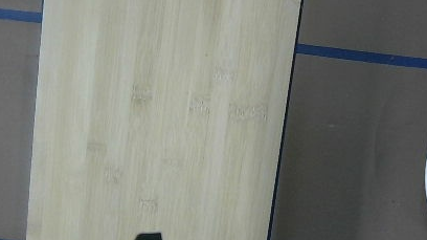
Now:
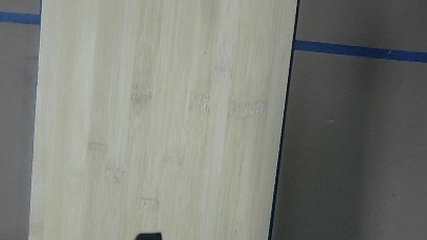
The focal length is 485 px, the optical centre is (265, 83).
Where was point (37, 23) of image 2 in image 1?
[38, 21]
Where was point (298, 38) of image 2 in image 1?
[301, 41]
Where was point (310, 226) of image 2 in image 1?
[309, 231]
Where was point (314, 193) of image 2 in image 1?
[313, 197]
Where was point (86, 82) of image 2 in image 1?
[86, 82]
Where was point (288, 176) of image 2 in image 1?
[288, 180]
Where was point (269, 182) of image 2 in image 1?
[269, 186]
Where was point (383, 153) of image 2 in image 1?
[384, 159]
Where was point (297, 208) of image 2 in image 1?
[296, 212]
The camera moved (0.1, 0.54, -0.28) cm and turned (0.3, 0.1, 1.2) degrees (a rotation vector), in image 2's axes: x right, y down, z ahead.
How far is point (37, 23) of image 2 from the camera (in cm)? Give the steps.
In image 1: (38, 21)
Lens distortion: small
Without the rotation = (38, 21) rotated by (-0.3, -0.1, -1.2) degrees = (36, 28)
Shift in y = 28 - 23 = 5 px, too small to triangulate
Estimated depth: about 47.5 cm
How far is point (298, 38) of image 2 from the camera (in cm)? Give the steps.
In image 1: (301, 41)
Lens distortion: small
Without the rotation = (301, 41) rotated by (-0.3, -0.1, -1.2) degrees = (299, 43)
Shift in y = 43 - 38 = 5 px, too small to triangulate
Estimated depth: about 48.3 cm
